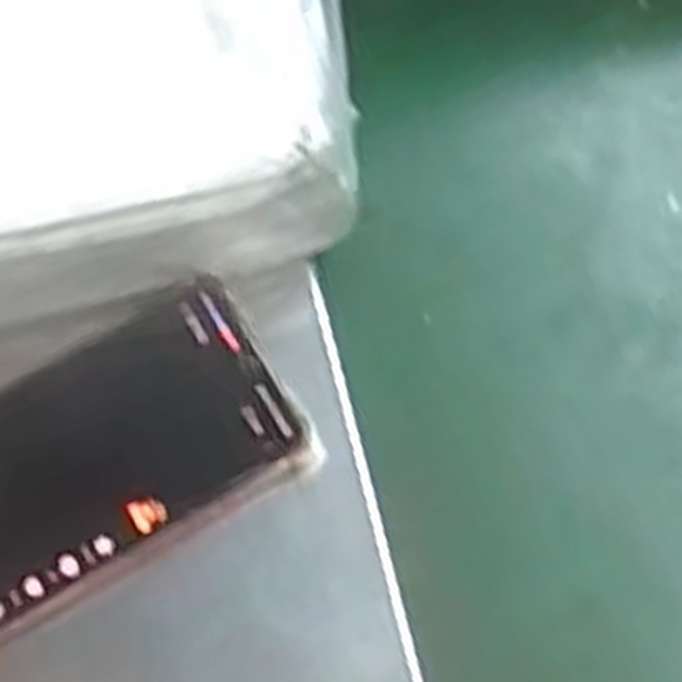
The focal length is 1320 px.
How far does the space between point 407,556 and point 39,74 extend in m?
0.210

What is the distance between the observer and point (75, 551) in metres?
0.448

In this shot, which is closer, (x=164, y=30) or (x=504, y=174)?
(x=164, y=30)

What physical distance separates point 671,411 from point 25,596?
0.245m

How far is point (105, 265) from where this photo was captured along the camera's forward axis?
0.459m

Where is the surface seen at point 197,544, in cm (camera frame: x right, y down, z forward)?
(-5.1, 7.2, 46.6)

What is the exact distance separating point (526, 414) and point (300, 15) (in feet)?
0.545

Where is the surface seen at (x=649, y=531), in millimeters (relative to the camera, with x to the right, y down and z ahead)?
(114, 70, 479)

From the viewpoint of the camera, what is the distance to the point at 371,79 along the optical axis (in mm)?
525

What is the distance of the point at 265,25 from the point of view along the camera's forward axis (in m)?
0.439

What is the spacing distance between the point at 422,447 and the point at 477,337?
48mm

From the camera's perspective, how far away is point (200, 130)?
0.434m

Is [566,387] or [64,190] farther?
[566,387]

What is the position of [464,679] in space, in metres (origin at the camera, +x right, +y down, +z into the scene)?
(0.044, 0.122, 0.467)

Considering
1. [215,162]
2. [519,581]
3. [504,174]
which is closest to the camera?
[215,162]

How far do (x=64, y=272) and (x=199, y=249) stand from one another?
4.7cm

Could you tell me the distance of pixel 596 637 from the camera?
46.5 centimetres

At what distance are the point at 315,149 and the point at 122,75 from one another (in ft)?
0.226

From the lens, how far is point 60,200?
17.05 inches

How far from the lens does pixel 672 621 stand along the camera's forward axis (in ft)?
1.524

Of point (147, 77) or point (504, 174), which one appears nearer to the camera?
point (147, 77)

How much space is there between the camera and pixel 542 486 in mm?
486

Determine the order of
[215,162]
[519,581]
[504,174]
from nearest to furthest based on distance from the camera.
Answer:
[215,162], [519,581], [504,174]
